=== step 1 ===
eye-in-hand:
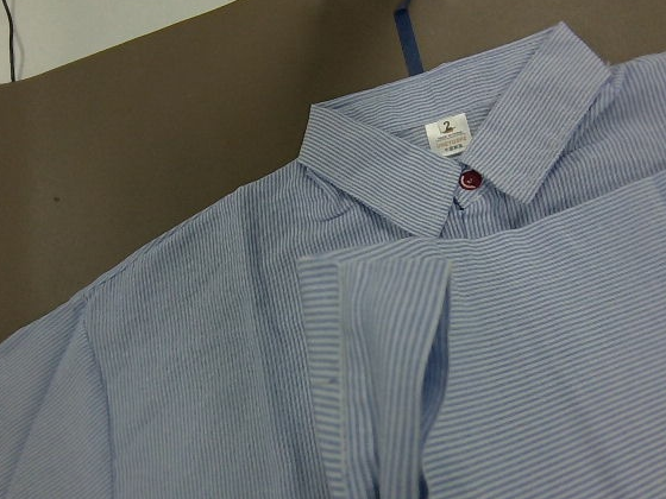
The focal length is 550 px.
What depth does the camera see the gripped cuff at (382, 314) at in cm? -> Approx. 18.0 cm
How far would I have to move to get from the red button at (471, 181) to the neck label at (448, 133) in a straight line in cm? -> Approx. 3.6 cm
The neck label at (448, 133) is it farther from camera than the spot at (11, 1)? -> No
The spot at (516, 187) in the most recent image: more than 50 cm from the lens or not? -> No
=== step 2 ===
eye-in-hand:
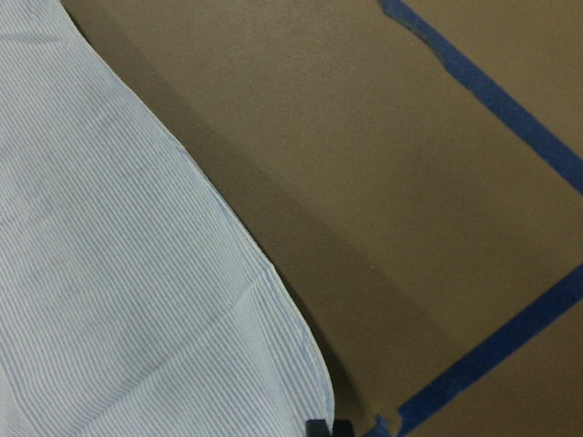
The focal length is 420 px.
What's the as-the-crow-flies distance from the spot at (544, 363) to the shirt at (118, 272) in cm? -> Approx. 20.1 cm
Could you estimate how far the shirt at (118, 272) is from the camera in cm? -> Approx. 22.2 cm
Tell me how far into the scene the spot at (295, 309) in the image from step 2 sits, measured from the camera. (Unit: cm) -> Approx. 19.1 cm
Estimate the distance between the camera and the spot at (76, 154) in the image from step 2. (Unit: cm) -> Approx. 23.9 cm
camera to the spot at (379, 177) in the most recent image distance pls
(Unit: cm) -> Approx. 19.2 cm
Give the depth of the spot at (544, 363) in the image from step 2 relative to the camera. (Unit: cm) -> Approx. 16.5 cm
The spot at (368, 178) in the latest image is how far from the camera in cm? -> Approx. 19.4 cm
